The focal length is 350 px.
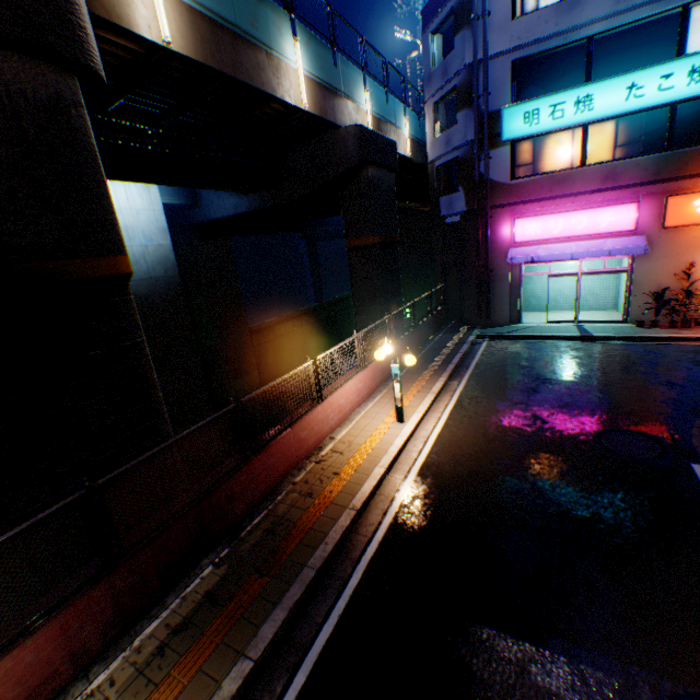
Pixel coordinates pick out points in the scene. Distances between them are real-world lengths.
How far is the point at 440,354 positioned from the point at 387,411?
538 cm

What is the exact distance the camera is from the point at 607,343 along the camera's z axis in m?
14.2

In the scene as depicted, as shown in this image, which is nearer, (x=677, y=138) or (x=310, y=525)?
(x=310, y=525)

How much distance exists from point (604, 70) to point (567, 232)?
241 inches

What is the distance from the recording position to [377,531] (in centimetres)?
636

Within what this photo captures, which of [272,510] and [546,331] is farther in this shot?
[546,331]

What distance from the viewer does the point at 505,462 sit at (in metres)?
7.79

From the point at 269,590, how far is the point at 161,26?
1095 centimetres

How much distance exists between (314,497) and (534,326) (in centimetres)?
1455

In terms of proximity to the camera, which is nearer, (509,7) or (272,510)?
(272,510)

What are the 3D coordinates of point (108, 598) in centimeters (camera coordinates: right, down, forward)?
(-322, 332, 467)

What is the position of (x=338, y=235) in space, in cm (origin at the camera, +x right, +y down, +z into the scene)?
(-196, -1947, 5962)

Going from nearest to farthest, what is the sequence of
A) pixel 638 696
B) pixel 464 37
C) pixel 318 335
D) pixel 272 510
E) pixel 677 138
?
pixel 638 696 → pixel 272 510 → pixel 677 138 → pixel 464 37 → pixel 318 335

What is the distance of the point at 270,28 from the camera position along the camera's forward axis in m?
10.2

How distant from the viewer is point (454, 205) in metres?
18.1

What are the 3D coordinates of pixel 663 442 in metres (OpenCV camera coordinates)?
(6.97, 2.05, 7.78)

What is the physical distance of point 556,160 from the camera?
1541cm

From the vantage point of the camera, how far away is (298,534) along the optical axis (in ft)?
20.4

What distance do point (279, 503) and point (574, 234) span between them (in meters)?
16.3

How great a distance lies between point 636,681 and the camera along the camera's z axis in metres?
3.88

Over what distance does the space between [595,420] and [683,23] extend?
1463 cm

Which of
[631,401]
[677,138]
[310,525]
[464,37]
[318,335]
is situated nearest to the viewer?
[310,525]

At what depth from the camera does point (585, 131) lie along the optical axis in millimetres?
14664
